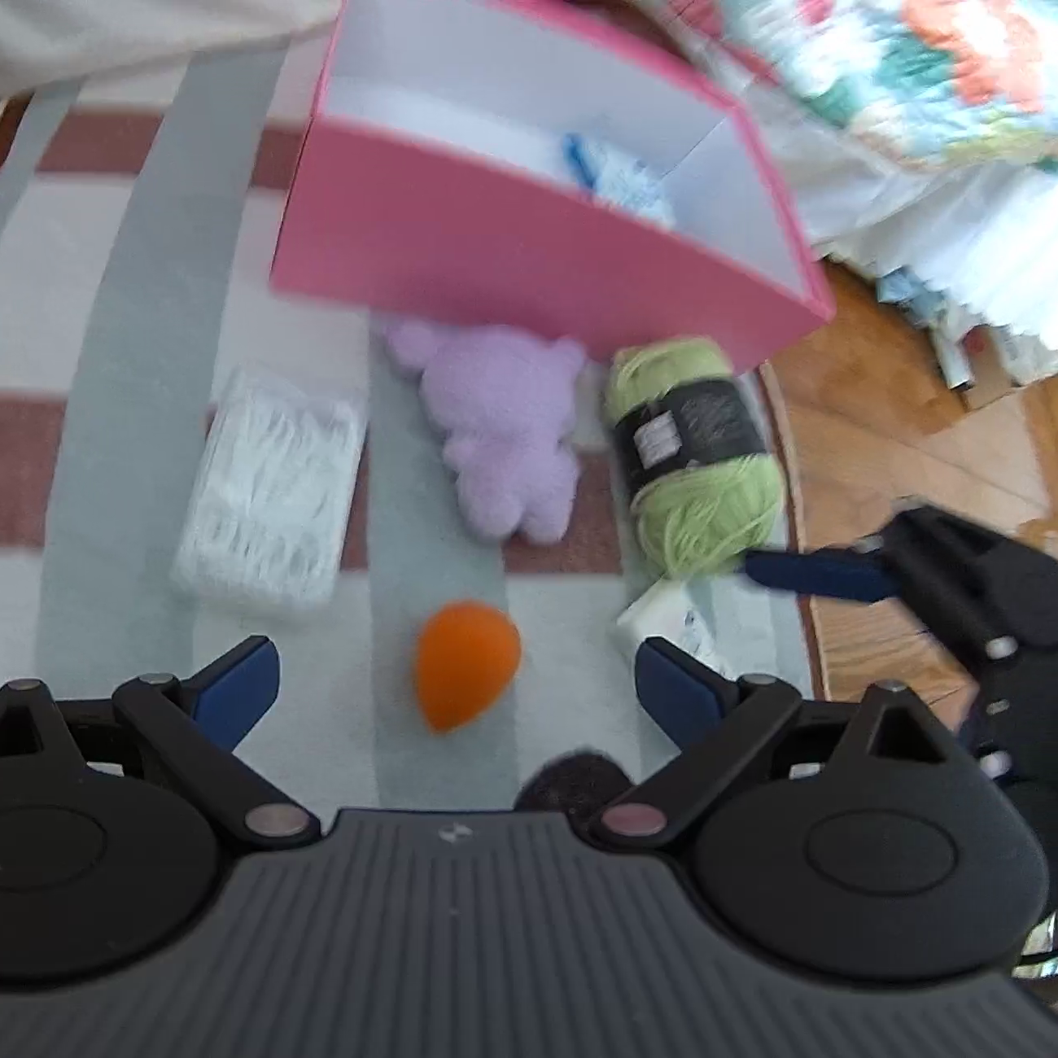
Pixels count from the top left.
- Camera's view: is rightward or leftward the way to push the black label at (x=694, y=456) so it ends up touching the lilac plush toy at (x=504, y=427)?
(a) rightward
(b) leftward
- b
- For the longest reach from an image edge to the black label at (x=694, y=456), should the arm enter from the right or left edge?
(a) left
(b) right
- a
